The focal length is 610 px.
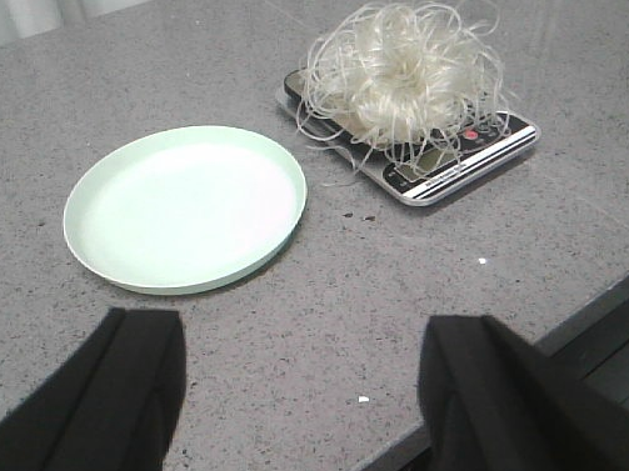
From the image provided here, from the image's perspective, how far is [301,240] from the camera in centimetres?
45.6

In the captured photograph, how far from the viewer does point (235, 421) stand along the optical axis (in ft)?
1.171

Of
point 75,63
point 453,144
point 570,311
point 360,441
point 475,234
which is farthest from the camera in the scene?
point 75,63

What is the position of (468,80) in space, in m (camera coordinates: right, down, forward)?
(0.120, -0.122, 0.479)

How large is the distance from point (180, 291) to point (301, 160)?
0.172 meters

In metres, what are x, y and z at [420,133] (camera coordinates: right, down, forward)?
(0.080, -0.077, 0.461)

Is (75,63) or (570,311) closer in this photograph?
(570,311)

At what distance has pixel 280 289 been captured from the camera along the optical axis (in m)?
0.423

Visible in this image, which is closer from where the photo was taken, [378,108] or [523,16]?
[378,108]

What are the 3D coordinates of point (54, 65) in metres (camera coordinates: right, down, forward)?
(-0.285, -0.186, 0.666)

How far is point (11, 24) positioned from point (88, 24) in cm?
8.6

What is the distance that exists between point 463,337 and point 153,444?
0.052 meters

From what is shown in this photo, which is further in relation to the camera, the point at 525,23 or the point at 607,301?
the point at 525,23

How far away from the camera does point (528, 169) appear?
50.5 cm

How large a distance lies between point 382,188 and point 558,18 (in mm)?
359

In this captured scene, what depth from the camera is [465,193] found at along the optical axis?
48.7 cm

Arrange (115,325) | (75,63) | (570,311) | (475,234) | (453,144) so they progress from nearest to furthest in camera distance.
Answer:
(115,325) → (570,311) → (475,234) → (453,144) → (75,63)

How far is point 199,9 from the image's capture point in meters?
0.752

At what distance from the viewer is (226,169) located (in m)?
0.511

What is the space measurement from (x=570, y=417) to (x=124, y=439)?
57 millimetres

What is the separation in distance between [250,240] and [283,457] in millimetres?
163

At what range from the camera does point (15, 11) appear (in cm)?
70.9

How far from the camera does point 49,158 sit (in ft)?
1.790
